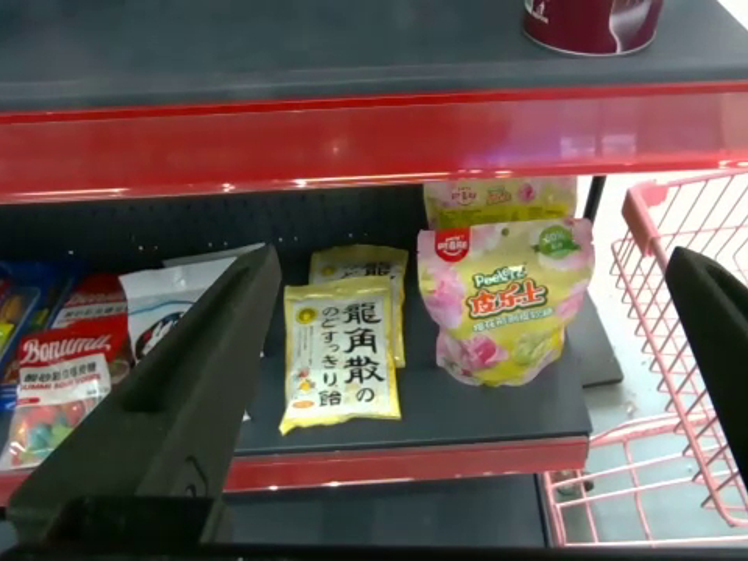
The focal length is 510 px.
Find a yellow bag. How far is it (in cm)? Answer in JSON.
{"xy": [343, 357], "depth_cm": 58.4}
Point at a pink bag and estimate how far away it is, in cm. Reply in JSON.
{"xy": [504, 304], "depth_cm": 50.7}
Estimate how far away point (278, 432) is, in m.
0.553
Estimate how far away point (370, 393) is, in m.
0.564
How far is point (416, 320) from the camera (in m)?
0.643
